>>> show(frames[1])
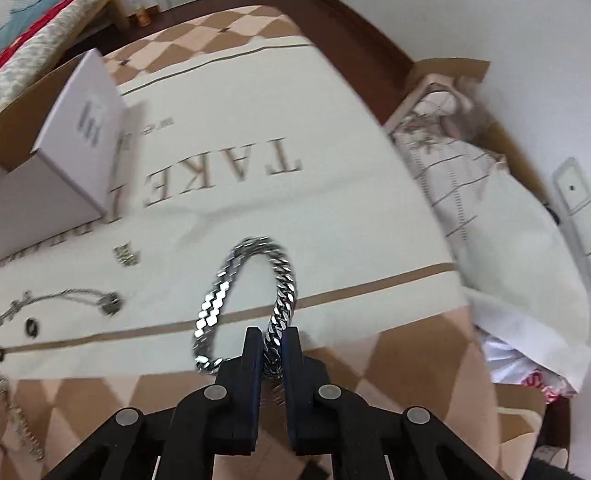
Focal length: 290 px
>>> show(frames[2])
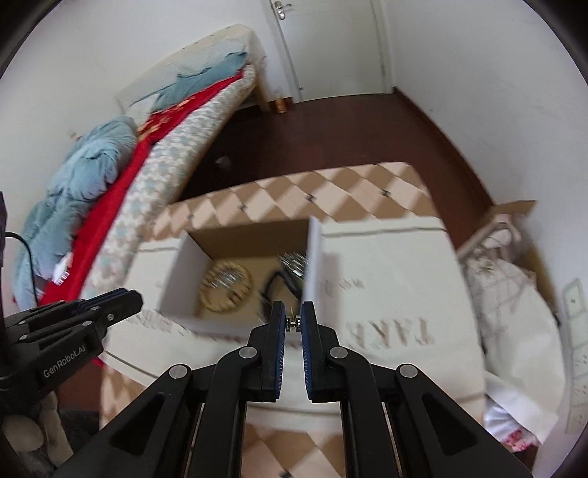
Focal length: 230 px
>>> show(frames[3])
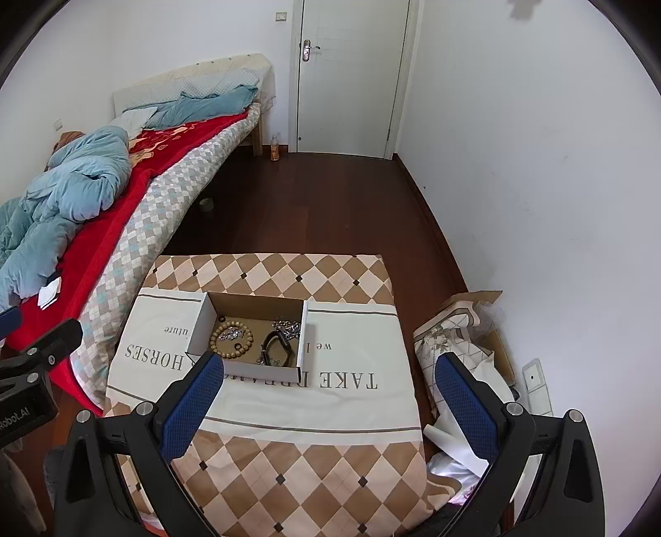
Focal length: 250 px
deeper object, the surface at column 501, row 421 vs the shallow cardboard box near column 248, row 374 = shallow cardboard box near column 248, row 374
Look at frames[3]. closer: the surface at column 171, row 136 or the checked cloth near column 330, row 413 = checked cloth near column 330, row 413
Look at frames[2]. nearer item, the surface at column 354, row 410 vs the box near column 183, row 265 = surface at column 354, row 410
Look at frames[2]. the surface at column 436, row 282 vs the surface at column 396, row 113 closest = surface at column 436, row 282
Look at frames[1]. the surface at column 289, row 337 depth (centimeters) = 10.7
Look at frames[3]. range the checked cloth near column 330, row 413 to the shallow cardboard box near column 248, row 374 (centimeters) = 14.4
